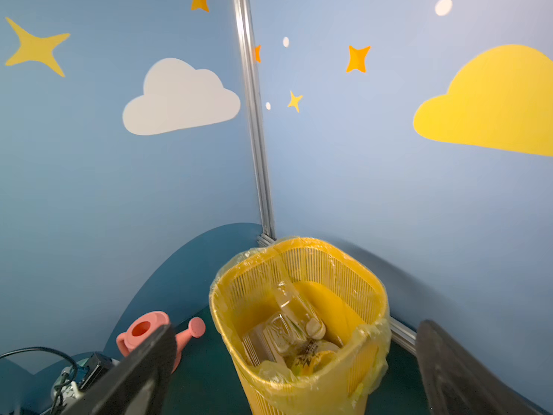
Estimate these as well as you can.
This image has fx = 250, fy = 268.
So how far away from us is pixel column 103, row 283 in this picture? Approximately 64.8 cm
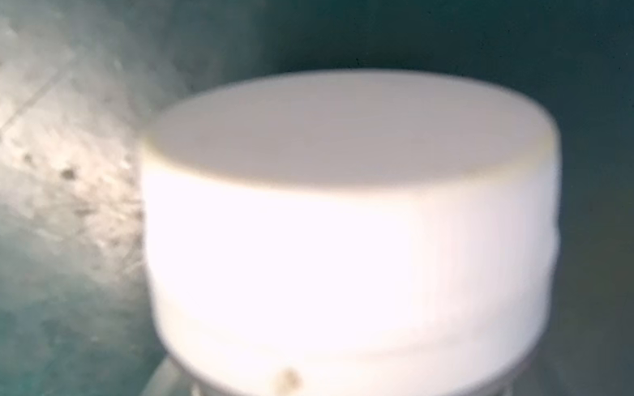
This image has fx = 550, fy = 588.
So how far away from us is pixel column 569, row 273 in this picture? Approximately 8.7 cm
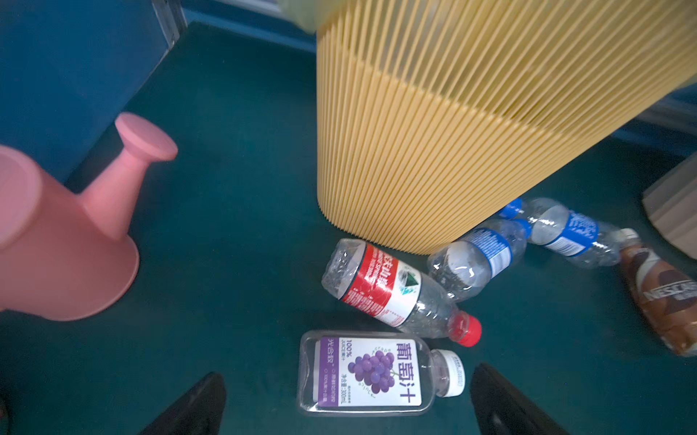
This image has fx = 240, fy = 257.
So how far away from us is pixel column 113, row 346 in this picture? Approximately 23.0 cm
